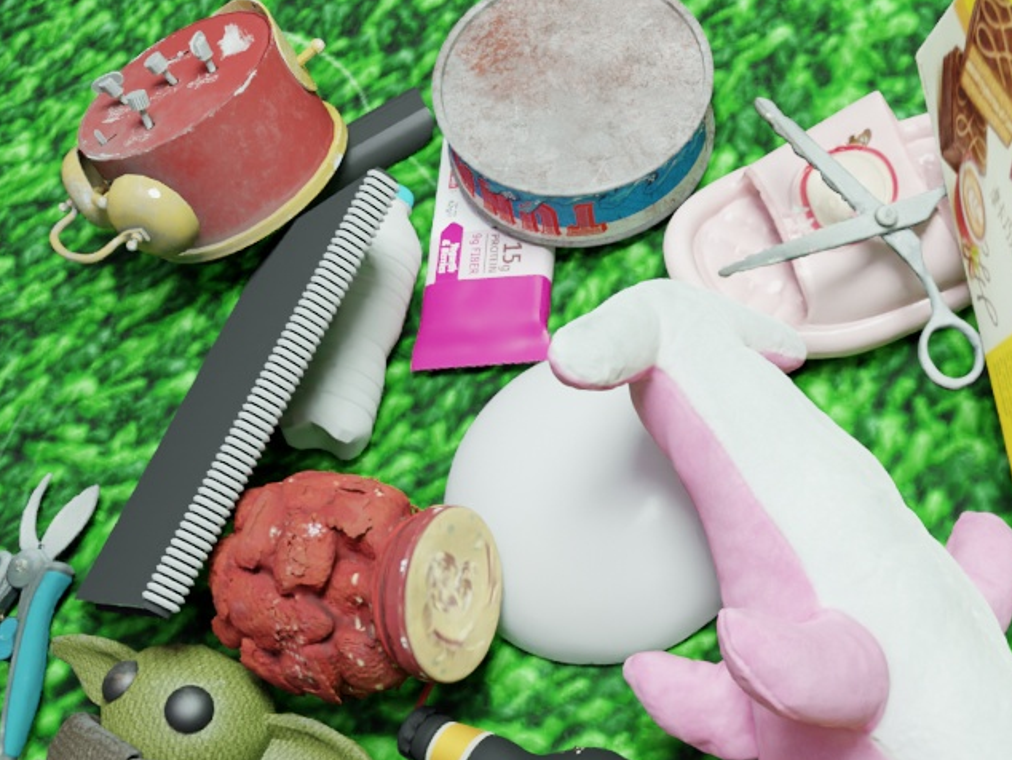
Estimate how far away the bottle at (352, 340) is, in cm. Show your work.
Endpoints: (409, 191), (284, 440)
Actual size ≈ 13.1 cm
Size in the image = √((409 - 284)² + (440 - 191)²) = 279 px
Focal length ≈ 1460 px
Distance = focal length × actual size / size in the image = 1460 × 13.1 / 279 = 68.6 cm
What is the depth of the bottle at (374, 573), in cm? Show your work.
Endpoints: (209, 586), (502, 586)
Actual size ≈ 12.1 cm
Size in the image = 502 - 209 = 293 px
Distance = focal length × actual size / size in the image = 1460 × 12.1 / 293 = 60.3 cm
